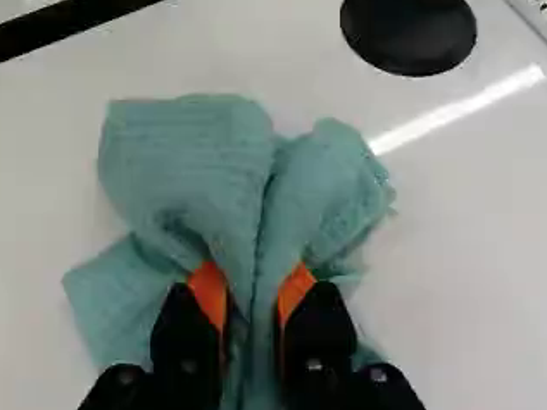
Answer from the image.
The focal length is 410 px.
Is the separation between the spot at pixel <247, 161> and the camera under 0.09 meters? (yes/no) no
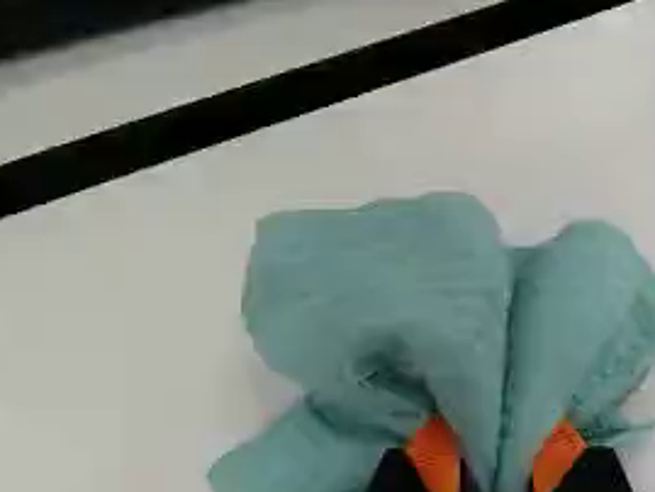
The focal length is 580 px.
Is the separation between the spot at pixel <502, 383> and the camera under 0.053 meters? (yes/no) no
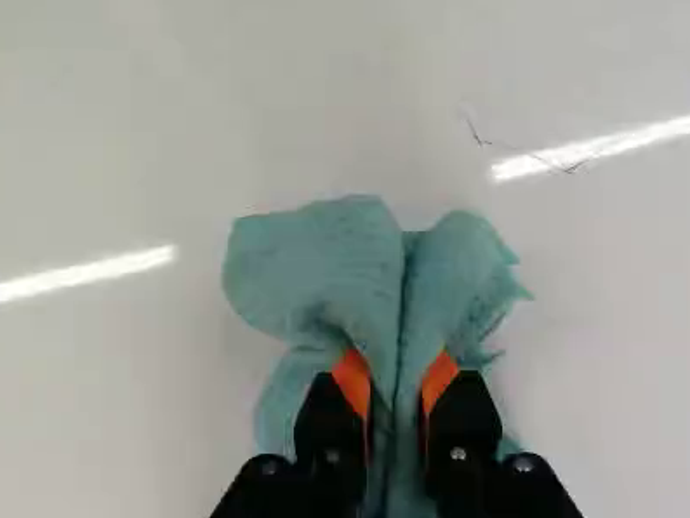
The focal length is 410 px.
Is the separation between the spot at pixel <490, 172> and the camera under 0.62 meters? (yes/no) yes
